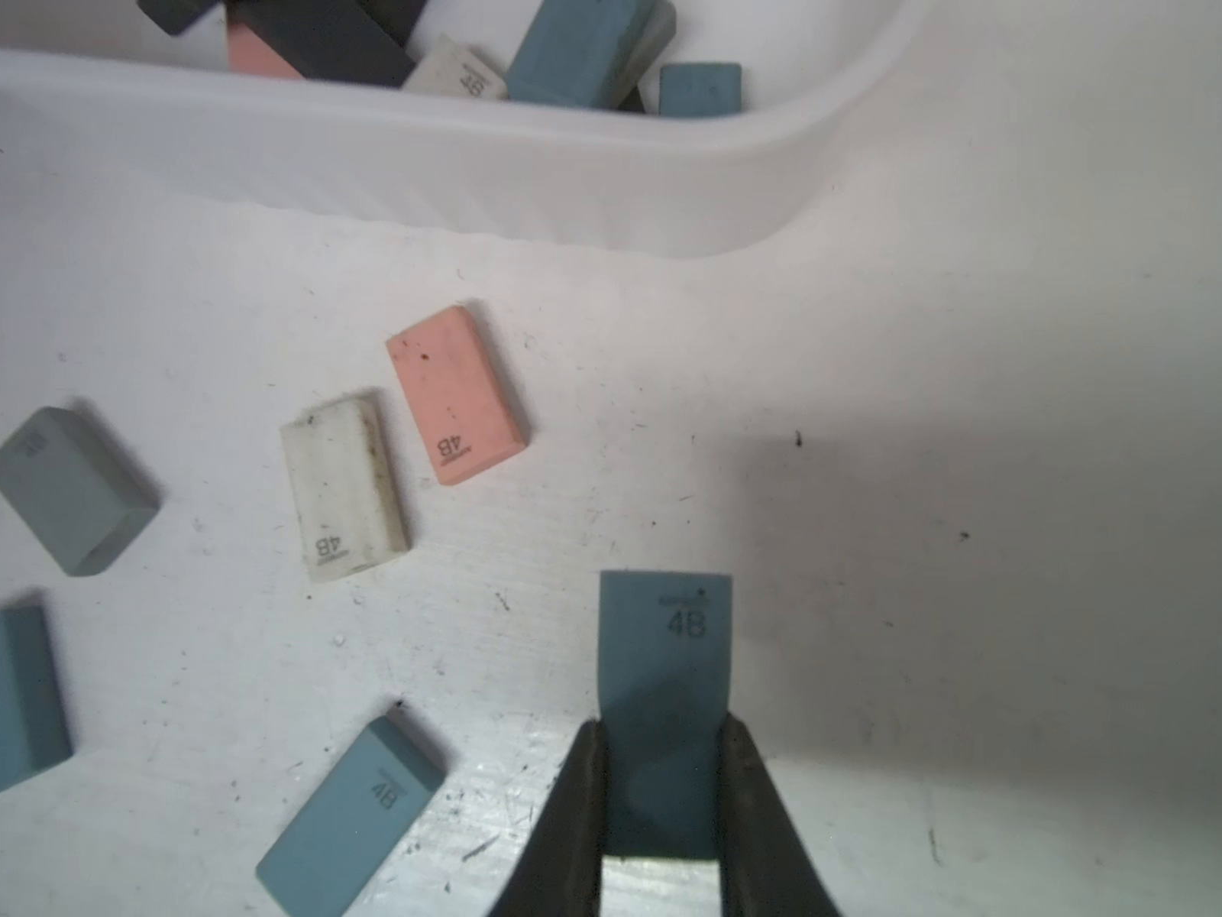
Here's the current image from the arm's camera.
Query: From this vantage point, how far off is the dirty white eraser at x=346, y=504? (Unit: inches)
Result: 5.7 in, roughly.
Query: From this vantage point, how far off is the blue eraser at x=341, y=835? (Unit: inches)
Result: 5.3 in, roughly.
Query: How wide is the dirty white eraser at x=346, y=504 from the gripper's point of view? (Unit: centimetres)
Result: About 2.7 cm across.
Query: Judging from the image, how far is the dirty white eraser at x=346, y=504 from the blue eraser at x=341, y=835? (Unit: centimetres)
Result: approx 8.0 cm
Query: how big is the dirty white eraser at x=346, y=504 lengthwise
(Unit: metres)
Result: It measures roughly 0.046 m.
